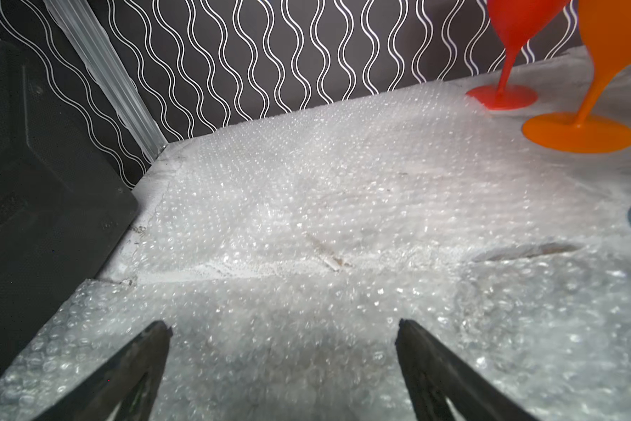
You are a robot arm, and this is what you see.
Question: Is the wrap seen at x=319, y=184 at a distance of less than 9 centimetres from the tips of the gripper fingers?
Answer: No.

